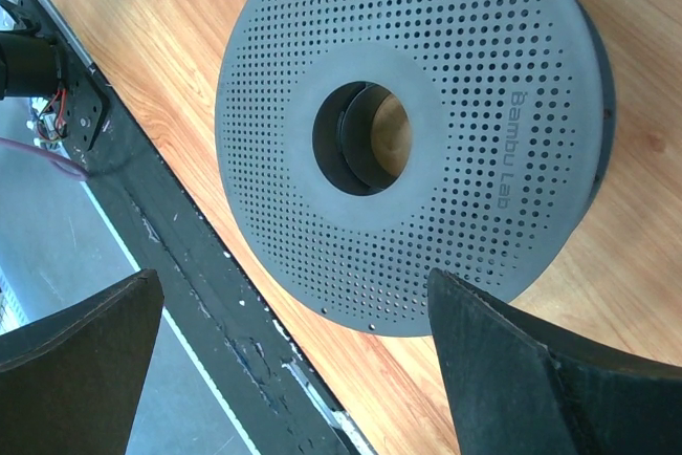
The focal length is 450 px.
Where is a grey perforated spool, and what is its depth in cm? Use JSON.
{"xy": [482, 47], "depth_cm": 17.4}
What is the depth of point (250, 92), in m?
0.254
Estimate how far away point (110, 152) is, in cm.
47.0
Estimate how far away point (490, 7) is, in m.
0.169
